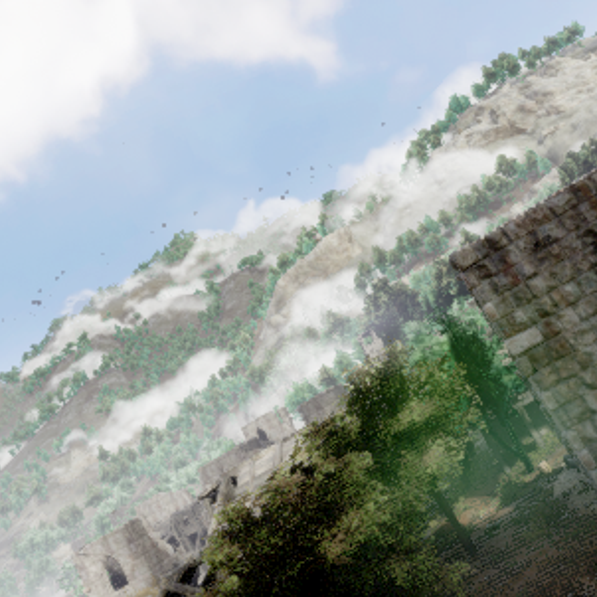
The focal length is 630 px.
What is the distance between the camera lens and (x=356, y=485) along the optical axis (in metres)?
15.6

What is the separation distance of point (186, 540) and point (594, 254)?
7506 centimetres

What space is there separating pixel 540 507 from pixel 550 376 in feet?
45.0

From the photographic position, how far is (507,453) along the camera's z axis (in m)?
38.9

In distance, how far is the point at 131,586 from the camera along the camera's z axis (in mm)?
51244

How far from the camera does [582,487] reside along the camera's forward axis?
25.1 meters

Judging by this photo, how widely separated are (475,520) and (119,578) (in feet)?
119

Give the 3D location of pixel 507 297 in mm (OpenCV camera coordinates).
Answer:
(4341, -52, 13421)

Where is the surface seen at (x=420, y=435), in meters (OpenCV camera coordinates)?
(4.79, 5.41, 25.73)

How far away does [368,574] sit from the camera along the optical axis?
12.2 metres

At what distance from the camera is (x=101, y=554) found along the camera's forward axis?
52.1 m

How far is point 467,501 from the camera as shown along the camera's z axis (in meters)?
36.1

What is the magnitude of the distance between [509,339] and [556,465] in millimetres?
19685

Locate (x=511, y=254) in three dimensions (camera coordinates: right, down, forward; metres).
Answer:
(4.45, -0.97, 13.43)

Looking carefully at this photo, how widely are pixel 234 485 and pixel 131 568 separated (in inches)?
607

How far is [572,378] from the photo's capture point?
42.7ft

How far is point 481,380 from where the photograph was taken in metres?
32.3

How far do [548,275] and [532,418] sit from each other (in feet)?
92.0
